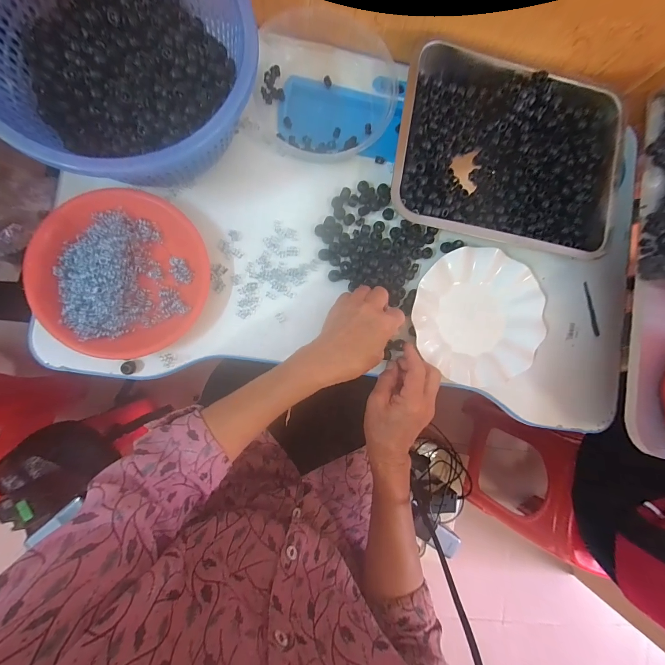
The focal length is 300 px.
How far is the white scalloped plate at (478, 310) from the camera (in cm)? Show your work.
Edges: (478, 247), (478, 389)
Actual span ≈ 19.3 cm
Span in pixels = 389 - 247 = 142 px
Depth = focal length * actual span / span in pixels = 300 * 19.3 / 142 = 40.8 cm
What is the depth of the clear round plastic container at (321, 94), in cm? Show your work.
Edges: (319, 7), (319, 162)
Actual span ≈ 19.9 cm
Span in pixels = 162 - 7 = 155 px
Depth = focal length * actual span / span in pixels = 300 * 19.9 / 155 = 38.5 cm
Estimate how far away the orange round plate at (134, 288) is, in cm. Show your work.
Edges: (21, 273), (210, 273)
Actual span ≈ 22.1 cm
Span in pixels = 210 - 21 = 189 px
Depth = focal length * actual span / span in pixels = 300 * 22.1 / 189 = 35.1 cm
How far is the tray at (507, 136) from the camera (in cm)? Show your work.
Edges: (400, 127), (619, 170)
Actual span ≈ 30.2 cm
Span in pixels = sqrt((619 - 400)^2 + (170 - 127)^2) = 223 px
Depth = focal length * actual span / span in pixels = 300 * 30.2 / 223 = 40.6 cm
